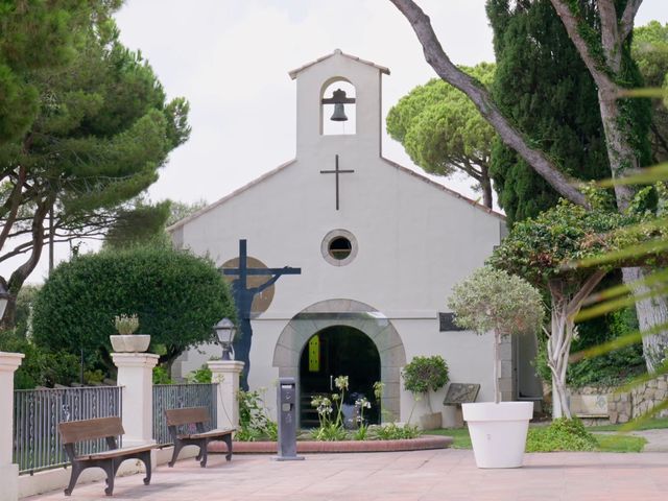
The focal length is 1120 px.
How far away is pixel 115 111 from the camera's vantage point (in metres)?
27.5

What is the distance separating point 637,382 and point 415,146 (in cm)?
3760

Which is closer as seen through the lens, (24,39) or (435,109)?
(24,39)

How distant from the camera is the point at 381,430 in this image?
17438 millimetres

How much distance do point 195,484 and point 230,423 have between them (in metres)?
6.02

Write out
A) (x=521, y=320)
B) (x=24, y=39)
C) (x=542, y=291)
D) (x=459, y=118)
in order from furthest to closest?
(x=459, y=118) → (x=542, y=291) → (x=521, y=320) → (x=24, y=39)

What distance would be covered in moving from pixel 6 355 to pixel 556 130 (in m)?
15.6

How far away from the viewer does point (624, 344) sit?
1.04m

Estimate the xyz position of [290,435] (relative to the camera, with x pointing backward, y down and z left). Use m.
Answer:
(-15.52, 2.57, 0.60)

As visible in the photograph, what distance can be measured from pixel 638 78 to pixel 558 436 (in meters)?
9.51

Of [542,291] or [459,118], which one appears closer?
[542,291]

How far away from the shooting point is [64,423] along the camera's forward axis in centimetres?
1025

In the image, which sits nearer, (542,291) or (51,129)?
(542,291)

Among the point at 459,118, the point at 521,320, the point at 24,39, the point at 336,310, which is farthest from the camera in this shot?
the point at 459,118

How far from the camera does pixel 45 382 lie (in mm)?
20594

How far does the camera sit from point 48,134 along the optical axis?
25750mm

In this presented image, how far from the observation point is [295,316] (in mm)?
24641

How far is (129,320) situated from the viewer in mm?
16234

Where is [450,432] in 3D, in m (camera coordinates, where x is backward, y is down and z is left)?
(-22.11, 3.61, -2.30)

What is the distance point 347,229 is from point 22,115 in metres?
12.2

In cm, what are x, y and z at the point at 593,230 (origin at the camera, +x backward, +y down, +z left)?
(-1623, -30, -377)

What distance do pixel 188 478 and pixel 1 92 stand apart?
16.0ft

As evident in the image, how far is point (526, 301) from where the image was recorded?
14.8 m
